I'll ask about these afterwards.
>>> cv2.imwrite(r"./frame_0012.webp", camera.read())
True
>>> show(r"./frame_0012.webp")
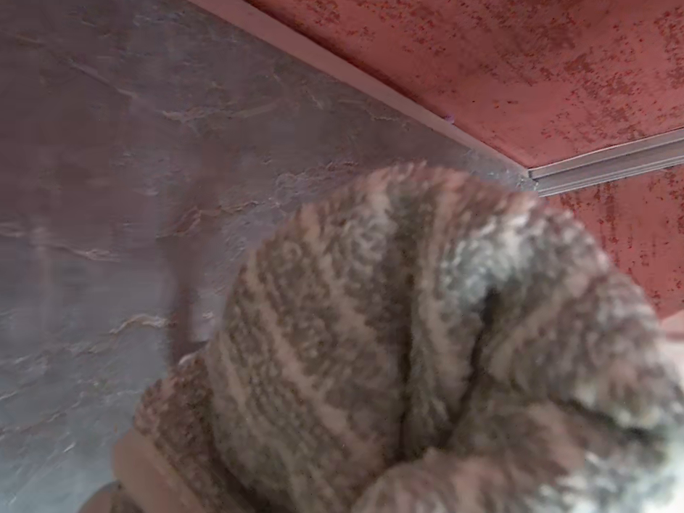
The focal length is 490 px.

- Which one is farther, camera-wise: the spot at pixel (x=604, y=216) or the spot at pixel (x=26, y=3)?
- The spot at pixel (x=604, y=216) is further away.
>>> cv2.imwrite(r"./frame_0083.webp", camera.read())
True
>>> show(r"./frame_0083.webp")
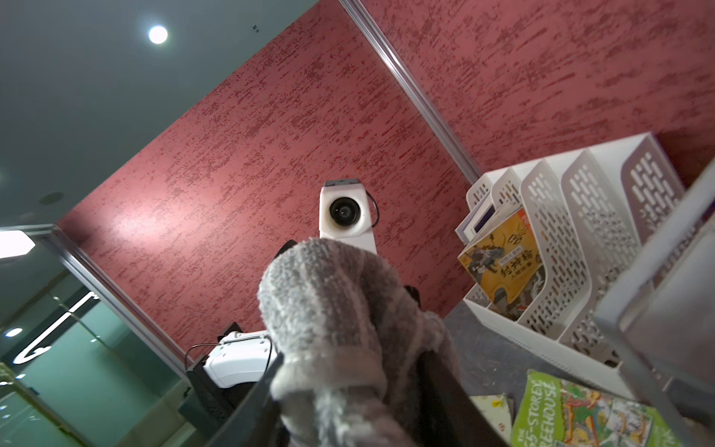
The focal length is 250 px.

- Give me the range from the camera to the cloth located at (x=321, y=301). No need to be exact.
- It's about 0.07 meters away.
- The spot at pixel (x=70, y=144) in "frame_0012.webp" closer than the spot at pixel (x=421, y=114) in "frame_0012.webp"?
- yes
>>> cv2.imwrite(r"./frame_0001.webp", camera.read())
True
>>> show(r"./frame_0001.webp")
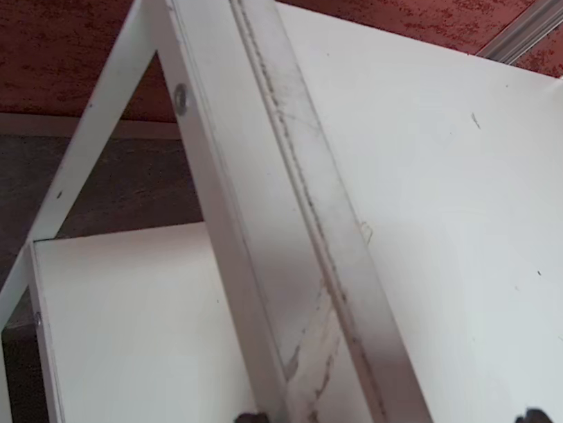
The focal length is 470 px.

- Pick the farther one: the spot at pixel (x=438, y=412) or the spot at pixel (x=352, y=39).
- The spot at pixel (x=352, y=39) is farther.
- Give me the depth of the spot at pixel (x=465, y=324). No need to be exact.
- Its depth is about 0.14 meters.
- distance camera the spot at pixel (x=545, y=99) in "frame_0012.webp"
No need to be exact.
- It's about 0.47 meters away.
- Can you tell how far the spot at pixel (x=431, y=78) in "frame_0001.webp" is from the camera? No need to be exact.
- It's about 0.19 meters away.
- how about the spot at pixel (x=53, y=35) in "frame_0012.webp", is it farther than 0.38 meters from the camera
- no
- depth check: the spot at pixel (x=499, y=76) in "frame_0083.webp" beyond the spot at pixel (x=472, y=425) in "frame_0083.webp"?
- yes
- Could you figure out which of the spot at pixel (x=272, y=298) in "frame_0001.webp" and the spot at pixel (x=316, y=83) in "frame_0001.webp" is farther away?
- That would be the spot at pixel (x=316, y=83) in "frame_0001.webp".
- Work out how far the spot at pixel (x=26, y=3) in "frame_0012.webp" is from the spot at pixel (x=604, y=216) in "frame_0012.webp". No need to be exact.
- About 0.65 meters, straight-line.
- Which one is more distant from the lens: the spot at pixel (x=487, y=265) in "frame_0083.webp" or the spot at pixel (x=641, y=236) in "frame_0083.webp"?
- Probably the spot at pixel (x=487, y=265) in "frame_0083.webp".
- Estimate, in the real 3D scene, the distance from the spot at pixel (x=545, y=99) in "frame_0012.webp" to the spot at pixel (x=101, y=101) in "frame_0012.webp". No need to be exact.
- My estimate is 0.40 meters.
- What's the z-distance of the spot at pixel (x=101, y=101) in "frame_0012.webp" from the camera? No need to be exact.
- 0.21 meters or so.
